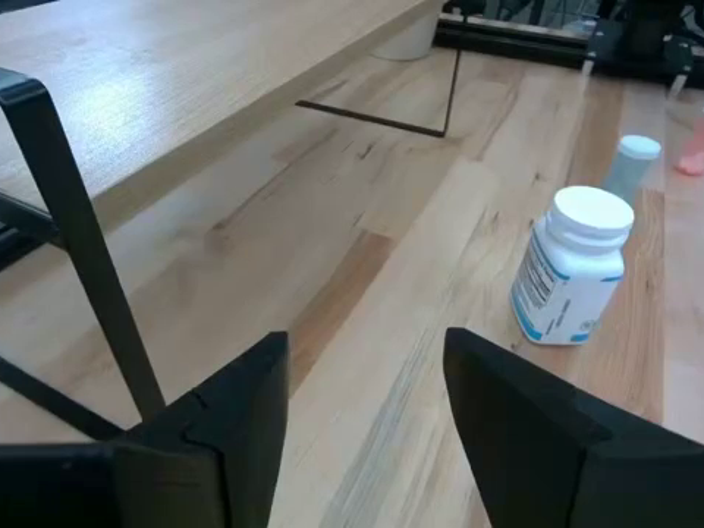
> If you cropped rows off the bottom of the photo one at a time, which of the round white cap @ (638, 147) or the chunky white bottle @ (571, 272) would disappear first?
the chunky white bottle
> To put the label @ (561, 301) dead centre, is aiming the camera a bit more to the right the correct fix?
yes
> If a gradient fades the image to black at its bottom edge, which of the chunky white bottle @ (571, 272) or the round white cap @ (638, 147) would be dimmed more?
the chunky white bottle
